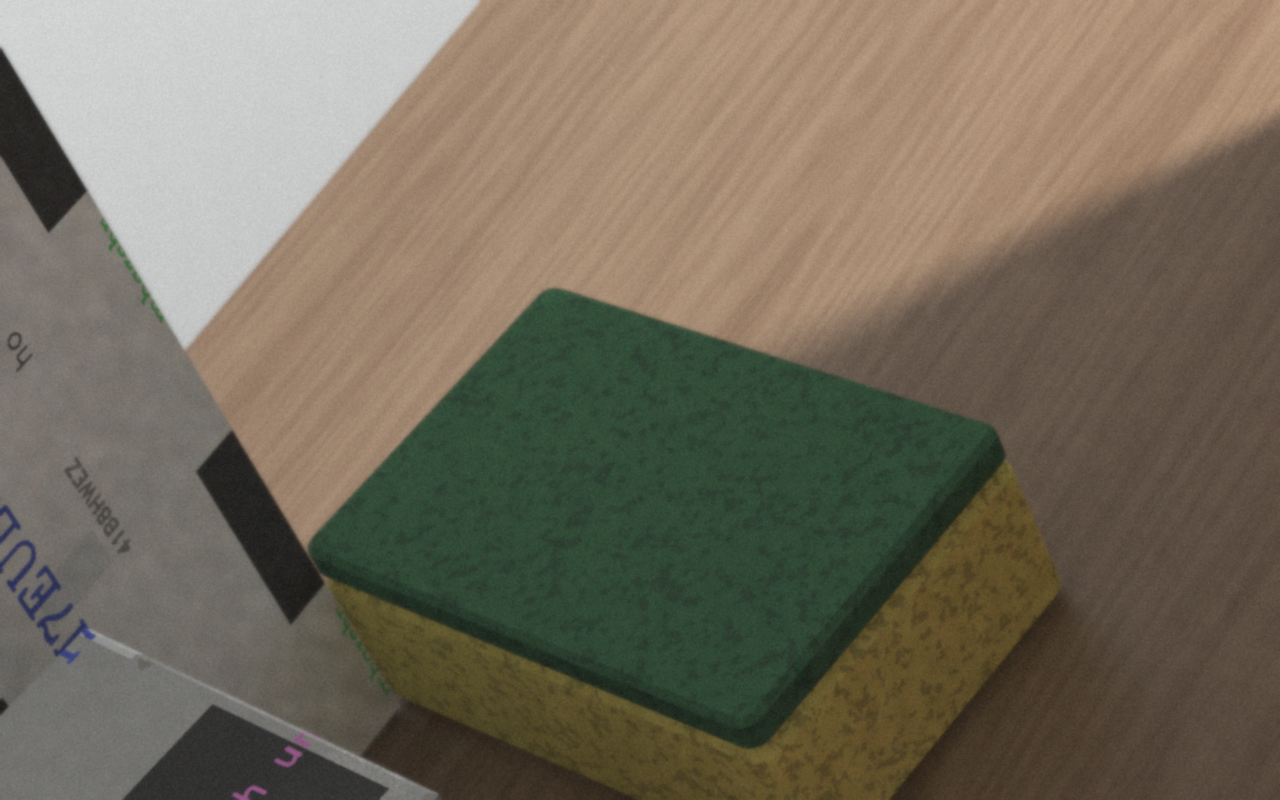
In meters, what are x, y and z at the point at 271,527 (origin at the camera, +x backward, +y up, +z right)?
(-0.552, -0.018, -0.051)

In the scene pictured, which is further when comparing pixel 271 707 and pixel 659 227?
pixel 659 227

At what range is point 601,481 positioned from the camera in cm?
54.8

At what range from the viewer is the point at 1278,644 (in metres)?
0.527

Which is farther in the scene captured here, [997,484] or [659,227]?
[659,227]

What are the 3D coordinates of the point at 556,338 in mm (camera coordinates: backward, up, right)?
(-574, 9, -12)

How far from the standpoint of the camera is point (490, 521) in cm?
55.1

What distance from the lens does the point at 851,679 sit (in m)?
0.517

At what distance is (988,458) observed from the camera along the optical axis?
0.527 meters

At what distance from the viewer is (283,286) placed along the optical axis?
2.180 feet

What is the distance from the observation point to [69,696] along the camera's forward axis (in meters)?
0.497

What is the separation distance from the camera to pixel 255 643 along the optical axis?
0.554 m

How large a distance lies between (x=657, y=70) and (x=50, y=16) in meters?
0.244

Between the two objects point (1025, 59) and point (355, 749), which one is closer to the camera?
point (355, 749)

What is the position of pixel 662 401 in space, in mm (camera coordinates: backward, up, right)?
(-556, 0, 3)

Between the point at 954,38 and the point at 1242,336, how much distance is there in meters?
0.096

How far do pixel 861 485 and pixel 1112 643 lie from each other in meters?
0.041

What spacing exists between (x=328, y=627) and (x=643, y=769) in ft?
0.181

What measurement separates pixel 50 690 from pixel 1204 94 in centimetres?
21.3

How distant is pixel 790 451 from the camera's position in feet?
1.767

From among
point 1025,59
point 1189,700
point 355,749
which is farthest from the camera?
point 1025,59

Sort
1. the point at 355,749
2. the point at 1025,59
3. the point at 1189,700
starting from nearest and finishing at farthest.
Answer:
the point at 1189,700 → the point at 355,749 → the point at 1025,59

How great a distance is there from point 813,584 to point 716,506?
0.024 meters
